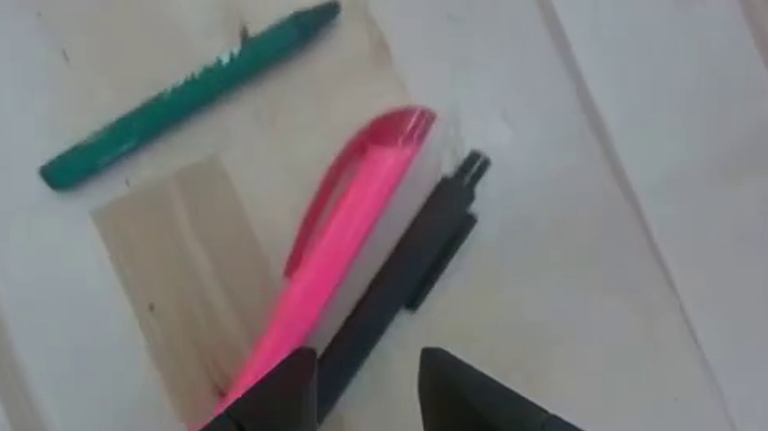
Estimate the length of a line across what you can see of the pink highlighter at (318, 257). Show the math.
Real span ≈ 1.6 cm
Edge pixels: (295, 244), (347, 274)
Apparent span = √((347 - 295)² + (274 - 244)²) = 60 px
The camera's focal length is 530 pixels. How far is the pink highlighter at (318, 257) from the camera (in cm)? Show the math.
Depth = focal length · real span / apparent span = 530 · 1.6 / 60 = 14.1 cm
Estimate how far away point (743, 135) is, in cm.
13.4
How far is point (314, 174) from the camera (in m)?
0.14
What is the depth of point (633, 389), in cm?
13.6
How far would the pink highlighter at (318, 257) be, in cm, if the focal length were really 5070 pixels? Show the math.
Depth = focal length · real span / apparent span = 5070 · 1.6 / 60 = 135.2 cm
